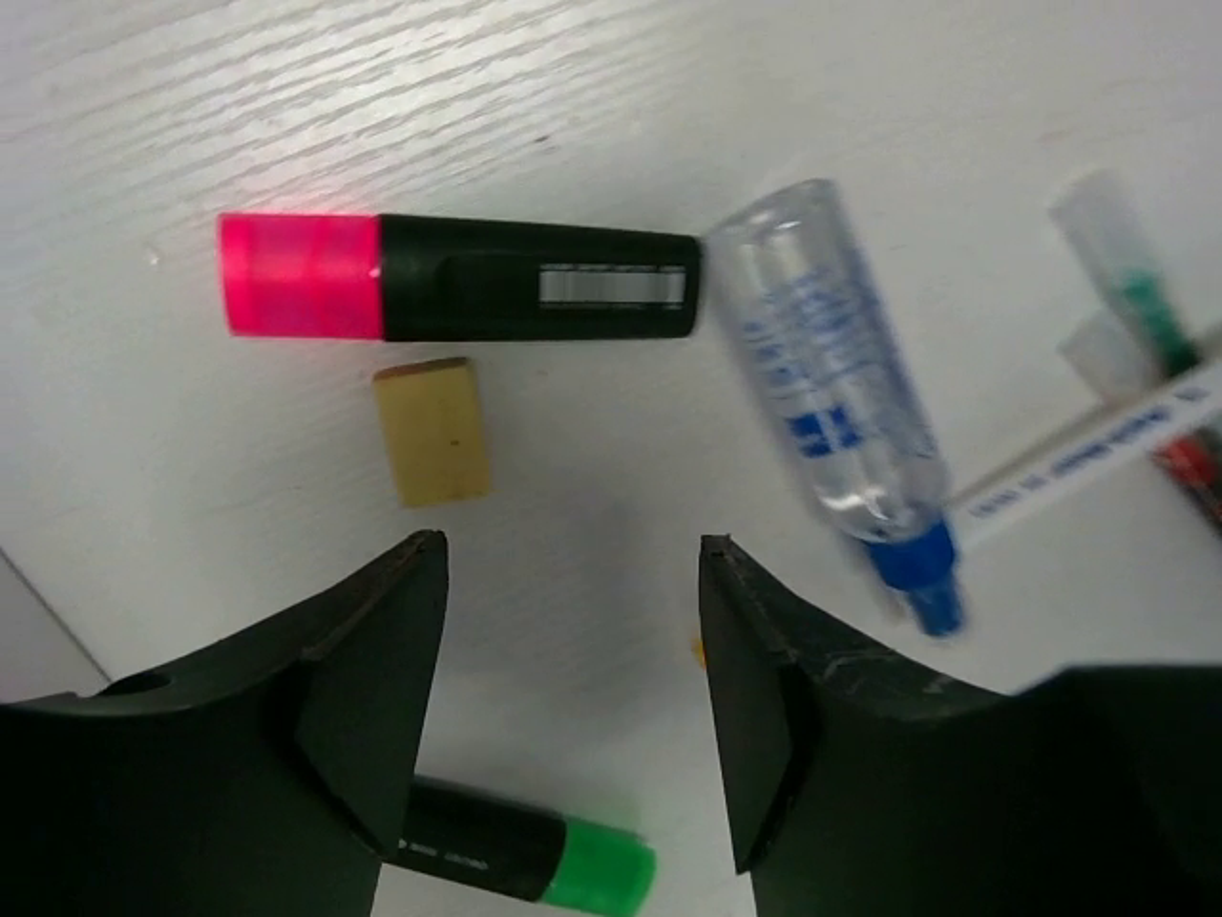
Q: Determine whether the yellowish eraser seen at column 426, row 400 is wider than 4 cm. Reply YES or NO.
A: NO
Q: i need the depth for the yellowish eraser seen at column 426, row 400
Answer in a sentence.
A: Its depth is about 17.3 cm.
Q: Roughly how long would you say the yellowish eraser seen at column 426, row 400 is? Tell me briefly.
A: Around 3.3 cm long.
